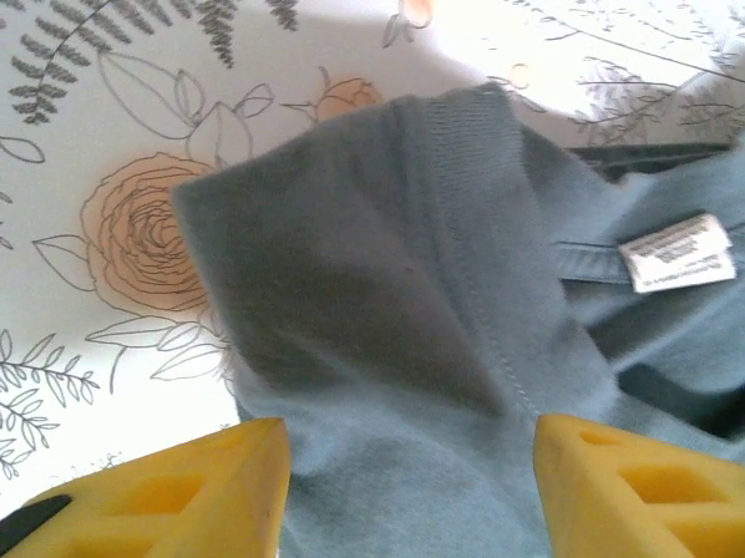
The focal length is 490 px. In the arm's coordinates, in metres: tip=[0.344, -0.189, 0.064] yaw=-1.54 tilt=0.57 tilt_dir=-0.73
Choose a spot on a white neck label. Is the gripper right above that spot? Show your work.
White neck label: pixel (678, 254)
Where the gripper would land: (379, 407)
Gap right in the image ≈ 0.085 m
Gap up in the image ≈ 0.032 m
Image right, in the arm's axes = (cos(yaw), sin(yaw)) = (cos(-1.54), sin(-1.54)) = (0.031, -1.000)
Image up, in the arm's axes = (-sin(yaw), cos(yaw)) = (1.000, 0.031)
Move = gap right × image right + gap up × image up = 0.085 × (0.031, -1.000) + 0.032 × (1.000, 0.031) = (0.035, -0.084) m
Target = tip + move = (0.344, -0.189) + (0.035, -0.084) = (0.379, -0.273) m
Distance to move = √(0.035² + (-0.084)²) = 0.091 m
Lined up (within 0.02 m)? 0.091 ≥ 0.02, so no
